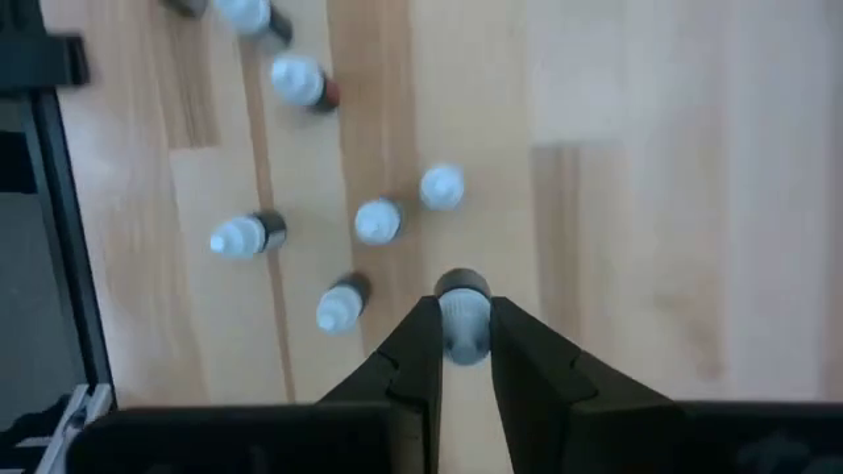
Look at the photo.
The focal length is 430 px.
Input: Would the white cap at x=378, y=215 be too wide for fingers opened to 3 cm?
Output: no
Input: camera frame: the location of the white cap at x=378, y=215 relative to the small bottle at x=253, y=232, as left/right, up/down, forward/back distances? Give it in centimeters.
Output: 5.5 right, 0.6 up, 1.4 back
